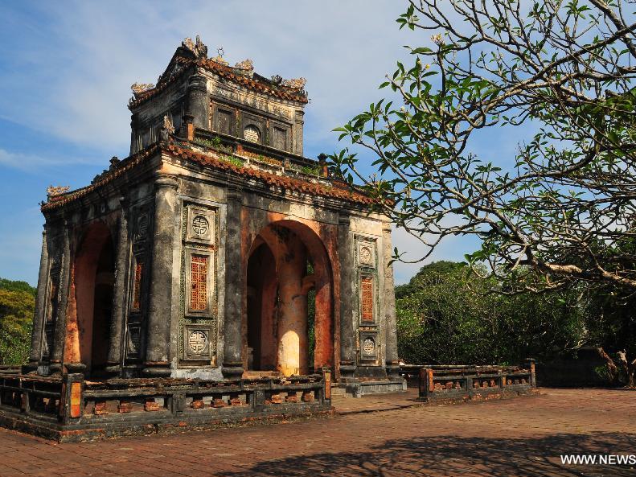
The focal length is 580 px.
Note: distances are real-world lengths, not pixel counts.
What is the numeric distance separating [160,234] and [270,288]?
7.46m

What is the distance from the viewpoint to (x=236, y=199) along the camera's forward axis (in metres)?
16.9

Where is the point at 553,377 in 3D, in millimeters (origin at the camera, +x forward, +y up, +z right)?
(25755, -6250, 10584)

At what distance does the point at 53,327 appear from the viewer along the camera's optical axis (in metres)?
19.7

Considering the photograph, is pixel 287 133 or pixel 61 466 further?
pixel 287 133

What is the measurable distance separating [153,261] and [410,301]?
61.4ft

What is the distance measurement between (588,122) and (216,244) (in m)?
12.6

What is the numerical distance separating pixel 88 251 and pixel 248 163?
6.44 metres

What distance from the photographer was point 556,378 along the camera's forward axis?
25.7 meters

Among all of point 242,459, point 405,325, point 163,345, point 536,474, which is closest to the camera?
point 536,474

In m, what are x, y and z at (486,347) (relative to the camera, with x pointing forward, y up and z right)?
(26.57, -5.03, 7.82)

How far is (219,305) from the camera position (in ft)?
52.4

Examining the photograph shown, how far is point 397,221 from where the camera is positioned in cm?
531

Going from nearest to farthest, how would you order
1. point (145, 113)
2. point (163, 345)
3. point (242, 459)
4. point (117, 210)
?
point (242, 459)
point (163, 345)
point (117, 210)
point (145, 113)

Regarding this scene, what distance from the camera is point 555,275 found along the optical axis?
5591 mm

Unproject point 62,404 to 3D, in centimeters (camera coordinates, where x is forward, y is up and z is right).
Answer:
(954, -274, -423)

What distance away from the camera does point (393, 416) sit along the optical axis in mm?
13099

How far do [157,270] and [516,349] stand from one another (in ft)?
56.1

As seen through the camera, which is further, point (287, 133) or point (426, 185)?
point (287, 133)

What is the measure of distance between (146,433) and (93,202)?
10.5 metres

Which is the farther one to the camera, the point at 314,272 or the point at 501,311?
the point at 501,311

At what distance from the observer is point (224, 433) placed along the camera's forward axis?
1052 centimetres

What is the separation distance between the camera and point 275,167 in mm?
18827
